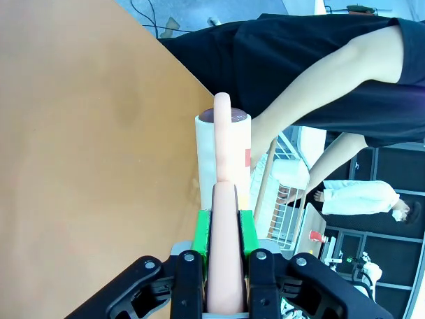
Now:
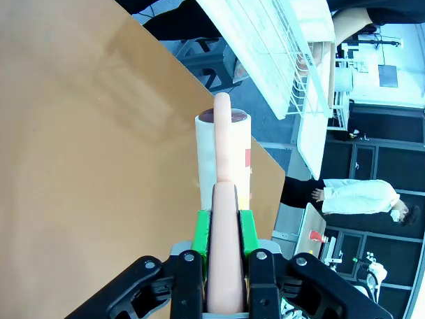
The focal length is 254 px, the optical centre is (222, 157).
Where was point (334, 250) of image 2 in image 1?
[334, 250]
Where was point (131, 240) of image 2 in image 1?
[131, 240]
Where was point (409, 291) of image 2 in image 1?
[409, 291]
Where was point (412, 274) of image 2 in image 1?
[412, 274]
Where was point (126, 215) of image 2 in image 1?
[126, 215]
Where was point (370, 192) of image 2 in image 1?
[369, 192]
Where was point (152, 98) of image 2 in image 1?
[152, 98]
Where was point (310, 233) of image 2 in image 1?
[309, 233]
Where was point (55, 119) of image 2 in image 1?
[55, 119]
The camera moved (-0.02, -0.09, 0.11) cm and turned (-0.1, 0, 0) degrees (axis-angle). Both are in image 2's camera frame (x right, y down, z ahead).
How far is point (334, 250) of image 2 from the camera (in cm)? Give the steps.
Same point in image 1: (334, 250)
Lens distortion: too large to triangulate
Depth ≈ 424.1 cm
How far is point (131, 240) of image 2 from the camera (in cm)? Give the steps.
Same point in image 1: (131, 240)
Lens distortion: too large to triangulate
Depth ≈ 44.0 cm
